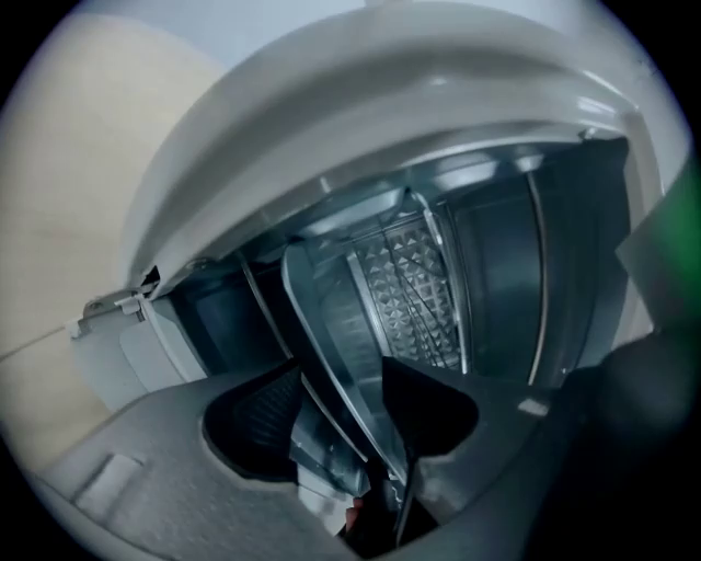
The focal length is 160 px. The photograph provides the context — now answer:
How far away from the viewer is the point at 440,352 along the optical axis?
27.9 centimetres

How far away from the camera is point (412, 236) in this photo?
247 mm

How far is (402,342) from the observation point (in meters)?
0.24

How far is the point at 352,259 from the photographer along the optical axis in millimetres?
271

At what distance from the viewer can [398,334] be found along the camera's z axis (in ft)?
0.79

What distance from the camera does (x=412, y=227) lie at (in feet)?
0.80

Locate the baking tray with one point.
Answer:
(330,318)

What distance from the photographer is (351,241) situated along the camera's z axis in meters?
0.27

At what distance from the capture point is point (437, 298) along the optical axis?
0.23 metres

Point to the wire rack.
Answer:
[441, 286]
